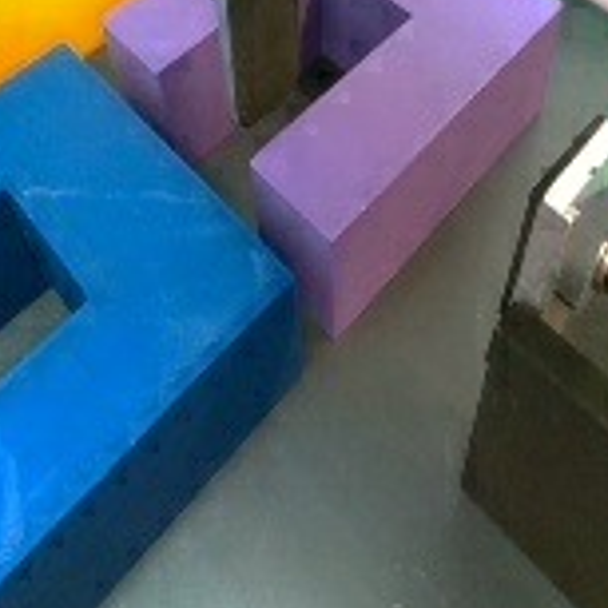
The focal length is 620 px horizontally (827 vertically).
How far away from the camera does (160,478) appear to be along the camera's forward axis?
136mm

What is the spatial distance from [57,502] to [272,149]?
81mm

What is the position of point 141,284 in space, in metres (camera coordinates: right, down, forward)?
(-0.037, -0.003, 0.143)

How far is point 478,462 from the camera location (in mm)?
135

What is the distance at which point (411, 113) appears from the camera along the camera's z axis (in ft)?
0.539

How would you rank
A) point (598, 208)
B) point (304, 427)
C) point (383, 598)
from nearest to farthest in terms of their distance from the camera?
point (598, 208), point (383, 598), point (304, 427)

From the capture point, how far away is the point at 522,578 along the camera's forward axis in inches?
5.33

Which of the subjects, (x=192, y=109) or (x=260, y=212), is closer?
(x=260, y=212)

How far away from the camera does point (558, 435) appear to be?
0.355 feet

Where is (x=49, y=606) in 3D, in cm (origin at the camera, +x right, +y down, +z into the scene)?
(-5.1, 4.6, 12.6)

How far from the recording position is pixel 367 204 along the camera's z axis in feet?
0.493

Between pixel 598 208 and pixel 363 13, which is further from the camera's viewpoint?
pixel 363 13

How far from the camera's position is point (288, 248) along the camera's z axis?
165 millimetres

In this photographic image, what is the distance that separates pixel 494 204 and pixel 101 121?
115 millimetres

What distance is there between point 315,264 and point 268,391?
2.6 cm

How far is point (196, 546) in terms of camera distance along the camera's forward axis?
14.5 cm

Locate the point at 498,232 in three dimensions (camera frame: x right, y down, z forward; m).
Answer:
(0.058, -0.016, 0.183)

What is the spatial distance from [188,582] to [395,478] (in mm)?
51

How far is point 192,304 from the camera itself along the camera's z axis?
13.9cm

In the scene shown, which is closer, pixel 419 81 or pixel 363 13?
pixel 419 81

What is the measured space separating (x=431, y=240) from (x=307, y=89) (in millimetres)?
65

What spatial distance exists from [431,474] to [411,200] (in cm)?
5.4

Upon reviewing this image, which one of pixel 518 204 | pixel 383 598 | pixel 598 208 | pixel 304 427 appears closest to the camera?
pixel 598 208
